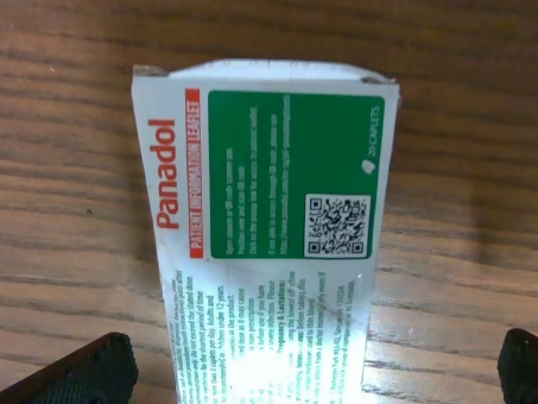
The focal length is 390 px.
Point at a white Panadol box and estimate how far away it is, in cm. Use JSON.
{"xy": [266, 131], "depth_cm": 7.4}
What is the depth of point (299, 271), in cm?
8.3
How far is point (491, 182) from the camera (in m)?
0.108
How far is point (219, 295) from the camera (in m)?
0.084
